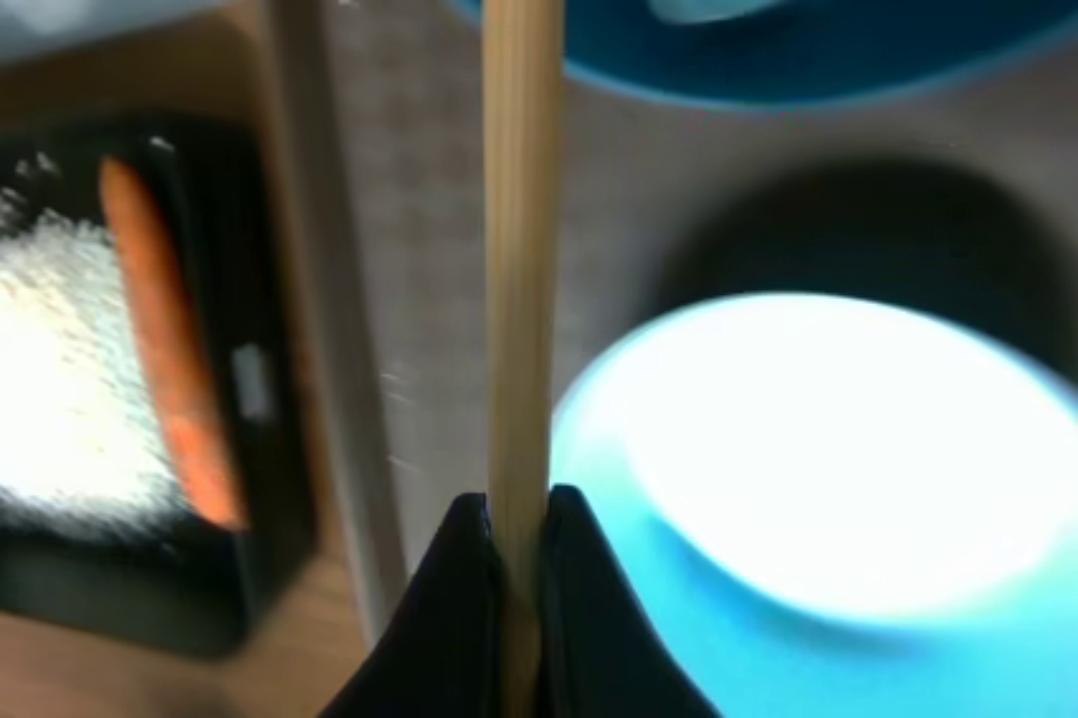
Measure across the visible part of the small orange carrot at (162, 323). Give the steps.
Real size: about 13.1 cm
Opposite edges: (117, 161), (219, 523)
Apparent size = sqrt((219 - 117)^2 + (523 - 161)^2) = 376 px
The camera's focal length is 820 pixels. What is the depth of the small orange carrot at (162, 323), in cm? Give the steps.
Distance from the camera = focal length * real size / apparent size = 820 * 13.1 / 376 = 28.6 cm
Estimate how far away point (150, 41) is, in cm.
28.9
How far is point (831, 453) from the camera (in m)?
0.206
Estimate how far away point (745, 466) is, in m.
0.215
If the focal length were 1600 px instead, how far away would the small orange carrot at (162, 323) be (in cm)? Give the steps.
Distance from the camera = focal length * real size / apparent size = 1600 * 13.1 / 376 = 55.7 cm
